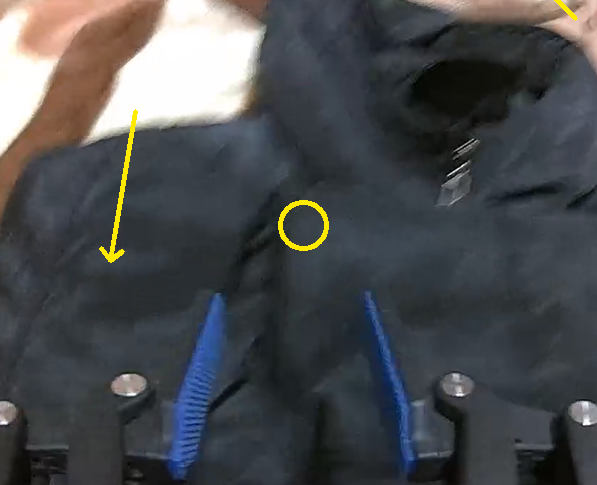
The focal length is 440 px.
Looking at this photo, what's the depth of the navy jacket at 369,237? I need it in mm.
195 millimeters
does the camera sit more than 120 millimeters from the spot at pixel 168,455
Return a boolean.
false
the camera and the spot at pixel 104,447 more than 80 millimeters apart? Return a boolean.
false
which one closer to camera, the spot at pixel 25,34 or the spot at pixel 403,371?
the spot at pixel 403,371
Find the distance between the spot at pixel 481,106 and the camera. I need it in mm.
266 millimeters
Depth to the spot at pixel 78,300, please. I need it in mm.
165 millimeters
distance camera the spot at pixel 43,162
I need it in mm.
195 millimeters
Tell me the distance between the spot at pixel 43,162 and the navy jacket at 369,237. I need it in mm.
164 millimeters
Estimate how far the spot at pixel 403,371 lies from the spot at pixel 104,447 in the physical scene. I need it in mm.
60 millimeters
